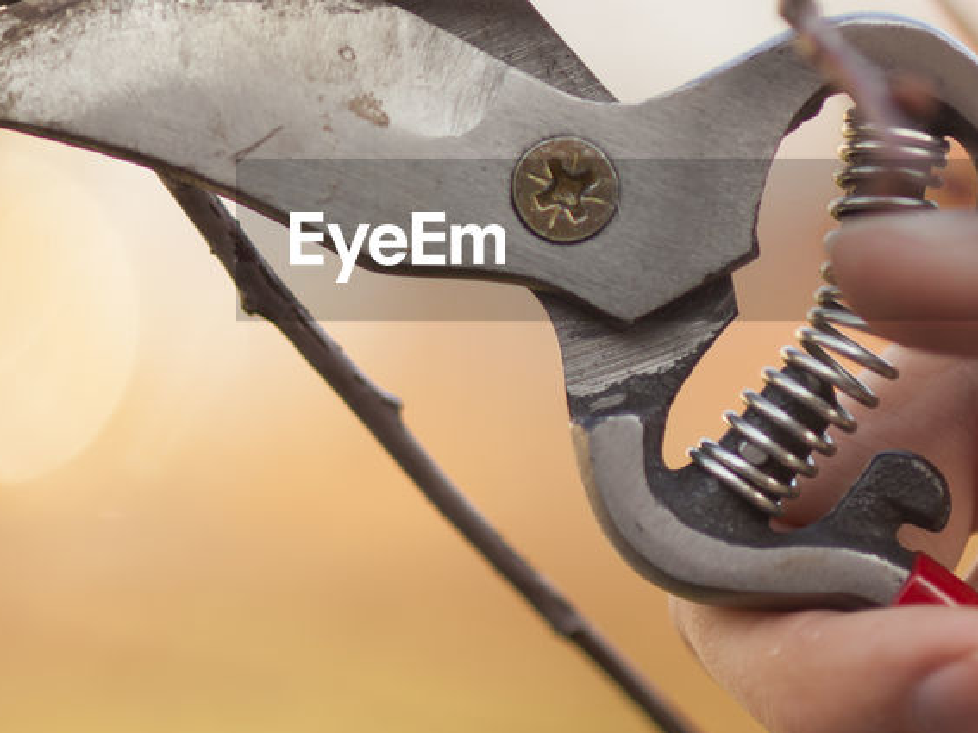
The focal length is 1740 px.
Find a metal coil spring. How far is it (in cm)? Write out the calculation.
Pixel: (825, 342)
Edge pixels: (754, 504), (913, 130)
Span in pixels = √((913 - 754)² + (504 - 130)²) = 406 px
Actual span ≈ 3.9 cm
Depth = focal length · actual span / span in pixels = 1740 · 3.9 / 406 = 16.7 cm
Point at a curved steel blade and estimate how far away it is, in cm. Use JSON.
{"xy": [375, 125], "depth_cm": 16.3}
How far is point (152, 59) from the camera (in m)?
0.16
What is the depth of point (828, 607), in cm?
17.3
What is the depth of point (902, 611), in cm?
16.9
